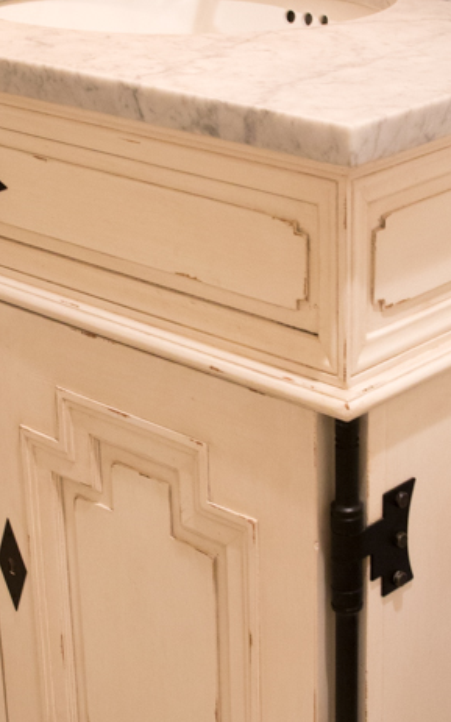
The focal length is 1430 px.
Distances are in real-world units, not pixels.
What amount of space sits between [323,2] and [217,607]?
0.61m

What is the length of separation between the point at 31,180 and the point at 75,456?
230 mm

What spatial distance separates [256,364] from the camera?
0.98m

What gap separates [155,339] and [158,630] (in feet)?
0.89

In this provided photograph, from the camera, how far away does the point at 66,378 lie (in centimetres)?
115

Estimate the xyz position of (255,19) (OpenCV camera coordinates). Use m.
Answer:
(0.03, -0.34, 1.45)

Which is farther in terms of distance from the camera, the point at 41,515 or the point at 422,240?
the point at 41,515

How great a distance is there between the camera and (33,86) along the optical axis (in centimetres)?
103

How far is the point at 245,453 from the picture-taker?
1033 mm

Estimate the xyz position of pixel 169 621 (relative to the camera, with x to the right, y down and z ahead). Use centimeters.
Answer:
(-5, 21, 116)

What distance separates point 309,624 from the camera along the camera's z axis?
3.40 ft

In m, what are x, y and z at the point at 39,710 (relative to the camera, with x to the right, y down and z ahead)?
(-0.17, 0.33, 1.32)

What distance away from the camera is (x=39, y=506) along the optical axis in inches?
48.4

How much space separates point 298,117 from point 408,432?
0.27m

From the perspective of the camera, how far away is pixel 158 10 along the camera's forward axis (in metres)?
1.48

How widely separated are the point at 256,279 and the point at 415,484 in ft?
0.68

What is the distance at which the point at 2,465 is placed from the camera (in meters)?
1.25

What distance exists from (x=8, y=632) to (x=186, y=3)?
0.66 metres

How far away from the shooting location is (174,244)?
1.01 meters

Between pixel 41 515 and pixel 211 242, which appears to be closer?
pixel 211 242
